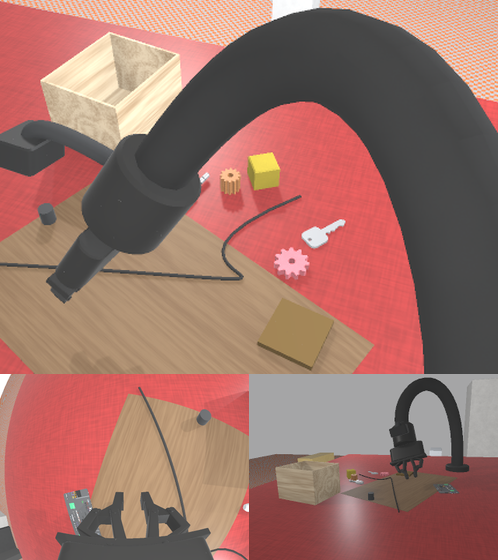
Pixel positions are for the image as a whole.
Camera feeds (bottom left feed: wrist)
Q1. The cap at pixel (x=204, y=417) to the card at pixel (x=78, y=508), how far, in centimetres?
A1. 22.1

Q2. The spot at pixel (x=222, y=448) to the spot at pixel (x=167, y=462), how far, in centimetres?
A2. 8.2

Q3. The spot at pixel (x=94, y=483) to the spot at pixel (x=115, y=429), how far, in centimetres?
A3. 8.4

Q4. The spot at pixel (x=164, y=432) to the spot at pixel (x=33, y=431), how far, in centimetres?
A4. 28.5

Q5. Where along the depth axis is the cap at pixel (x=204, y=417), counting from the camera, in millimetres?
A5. 119

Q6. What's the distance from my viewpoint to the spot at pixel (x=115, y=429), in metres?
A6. 0.169

